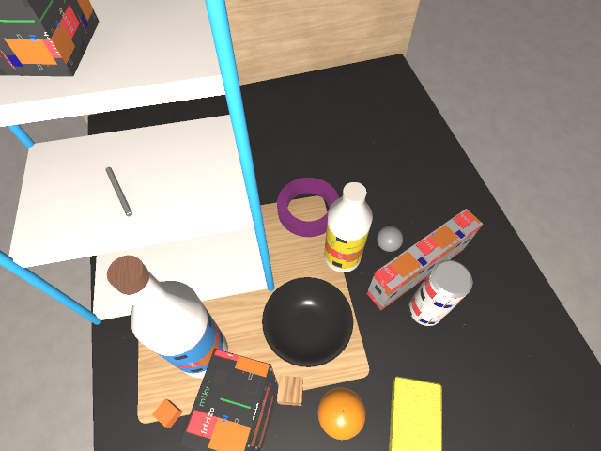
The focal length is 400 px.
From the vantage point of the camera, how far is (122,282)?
331mm

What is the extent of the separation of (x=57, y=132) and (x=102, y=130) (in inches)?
47.31

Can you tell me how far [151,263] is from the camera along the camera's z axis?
0.651 meters

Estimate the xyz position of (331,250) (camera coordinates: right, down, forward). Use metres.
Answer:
(0.048, 0.038, 0.610)

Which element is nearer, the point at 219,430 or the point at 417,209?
the point at 219,430

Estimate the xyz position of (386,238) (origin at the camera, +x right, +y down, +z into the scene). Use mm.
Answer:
(140, 21, 648)

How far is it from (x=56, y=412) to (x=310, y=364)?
1074 millimetres

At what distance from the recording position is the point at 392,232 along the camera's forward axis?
0.648m

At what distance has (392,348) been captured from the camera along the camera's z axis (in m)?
0.598

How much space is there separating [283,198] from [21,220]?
1.263 ft

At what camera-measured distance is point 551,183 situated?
5.340 ft

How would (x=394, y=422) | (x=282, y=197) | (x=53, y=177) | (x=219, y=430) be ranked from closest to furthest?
1. (x=219, y=430)
2. (x=53, y=177)
3. (x=394, y=422)
4. (x=282, y=197)

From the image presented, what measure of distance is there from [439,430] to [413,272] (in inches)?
8.18

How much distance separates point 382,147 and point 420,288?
33.8 cm

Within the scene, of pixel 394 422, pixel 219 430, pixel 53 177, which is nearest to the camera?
pixel 219 430

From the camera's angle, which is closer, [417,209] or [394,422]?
[394,422]

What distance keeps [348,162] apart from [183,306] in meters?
0.473

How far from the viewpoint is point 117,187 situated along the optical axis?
1.553 ft

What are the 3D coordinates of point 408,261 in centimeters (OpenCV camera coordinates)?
(15.5, 5.2, 57.0)

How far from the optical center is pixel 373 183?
29.55 inches

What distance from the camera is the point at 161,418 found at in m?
0.529

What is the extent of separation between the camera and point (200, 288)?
0.628m

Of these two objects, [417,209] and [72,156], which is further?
[417,209]
